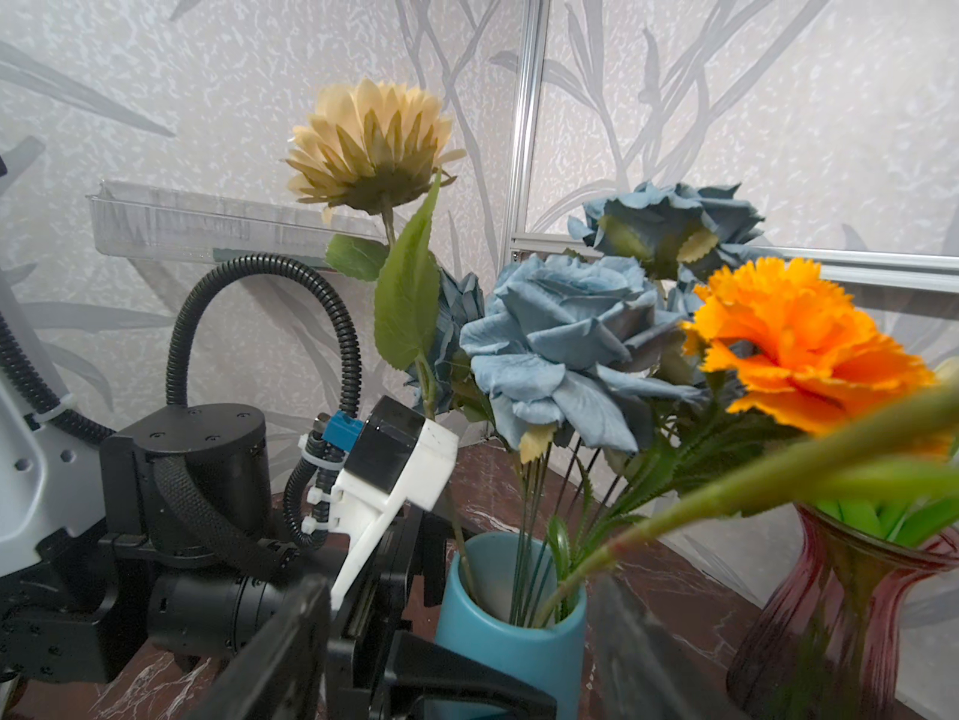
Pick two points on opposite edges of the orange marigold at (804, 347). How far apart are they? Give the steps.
Physical size ≈ 4.1 cm
Opposite edges: (748, 409), (850, 298)
Size in pixels = √((850 − 748)² + (409 − 298)²) = 151 px
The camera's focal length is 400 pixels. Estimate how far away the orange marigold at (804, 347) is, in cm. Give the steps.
Depth = focal length × physical size ÷ size in pixels = 400 × 4.1 ÷ 151 = 10.9 cm
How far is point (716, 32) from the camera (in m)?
0.520
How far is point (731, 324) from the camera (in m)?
0.129
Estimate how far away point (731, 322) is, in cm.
12.9
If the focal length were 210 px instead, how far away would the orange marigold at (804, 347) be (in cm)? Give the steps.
Depth = focal length × physical size ÷ size in pixels = 210 × 4.1 ÷ 151 = 5.7 cm
